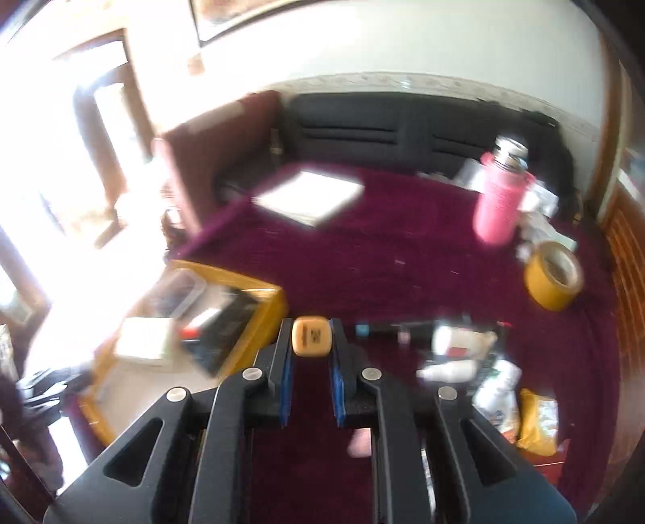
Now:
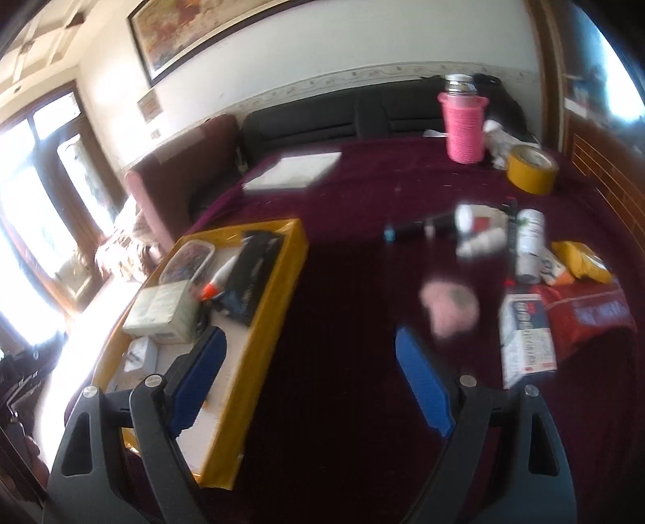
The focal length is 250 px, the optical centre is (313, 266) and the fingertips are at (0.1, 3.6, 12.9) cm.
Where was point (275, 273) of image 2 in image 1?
[246, 341]
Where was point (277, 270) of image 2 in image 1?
[249, 338]
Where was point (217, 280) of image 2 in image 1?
[196, 326]
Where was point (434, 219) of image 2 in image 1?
[413, 325]
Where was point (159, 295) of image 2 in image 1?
[143, 330]
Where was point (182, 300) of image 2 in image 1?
[162, 340]
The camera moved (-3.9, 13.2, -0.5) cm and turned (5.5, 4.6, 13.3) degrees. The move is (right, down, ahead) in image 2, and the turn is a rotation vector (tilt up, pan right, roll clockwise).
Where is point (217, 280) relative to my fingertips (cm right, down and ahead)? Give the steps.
In image 1: (196, 326)
Lens distortion: too large to triangulate
Estimated depth ≈ 29.9 cm
Right of the camera ≈ -12.0 cm
Down from the camera ≈ 1.7 cm
From the fingertips = (right, down, depth) - fingertips = (-12.0, 1.7, 29.9) - (0.1, 3.6, 12.9) = (-12.1, -1.9, 17.0) cm
Would closing now pinch that exact spot? no
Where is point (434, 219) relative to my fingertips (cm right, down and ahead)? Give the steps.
In image 1: (413, 325)
Lens distortion: too large to triangulate
Estimated depth ≈ 30.1 cm
Right of the camera ≈ 16.2 cm
Down from the camera ≈ -6.3 cm
From the fingertips = (right, down, depth) - fingertips = (16.2, -6.3, 30.1) - (0.1, 3.6, 12.9) = (16.1, -9.9, 17.2) cm
Would closing now pinch that exact spot? no
